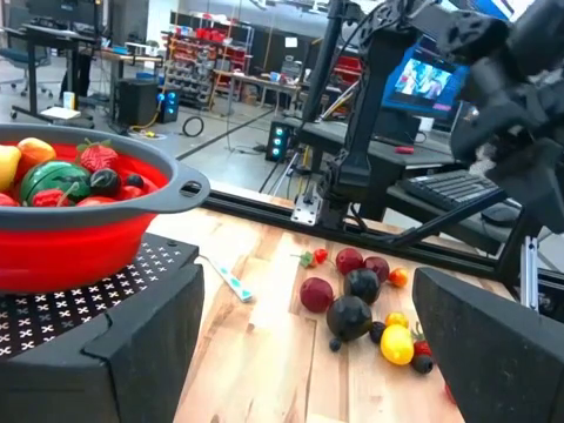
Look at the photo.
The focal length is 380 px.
**In the camera image, with column numbers increasing leftward, does the berry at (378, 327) have a smaller or larger column number than the gripper?**
smaller

**To push the berry off the farther of the photo's left and right edges, which side of it do I poke, left or right?**
right

